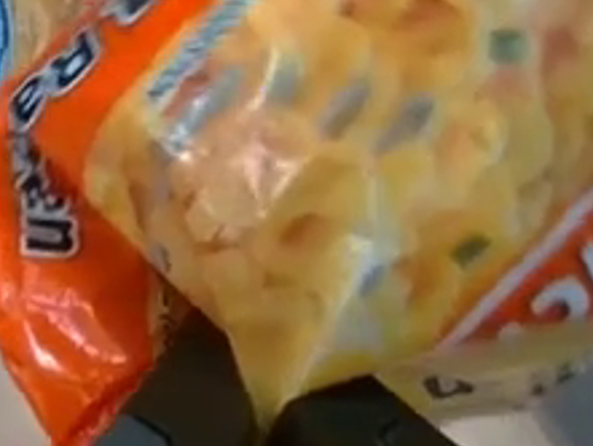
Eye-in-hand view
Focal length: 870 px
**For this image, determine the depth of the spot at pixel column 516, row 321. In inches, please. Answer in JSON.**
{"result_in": 4.0}

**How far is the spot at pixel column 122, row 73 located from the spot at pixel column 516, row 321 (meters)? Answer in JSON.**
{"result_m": 0.051}

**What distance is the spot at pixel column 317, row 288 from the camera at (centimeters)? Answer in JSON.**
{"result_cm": 8.8}

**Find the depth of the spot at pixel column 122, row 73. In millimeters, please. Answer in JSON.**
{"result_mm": 97}

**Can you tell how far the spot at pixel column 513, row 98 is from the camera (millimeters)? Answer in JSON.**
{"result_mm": 96}

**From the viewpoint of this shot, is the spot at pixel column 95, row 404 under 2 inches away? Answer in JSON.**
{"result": false}

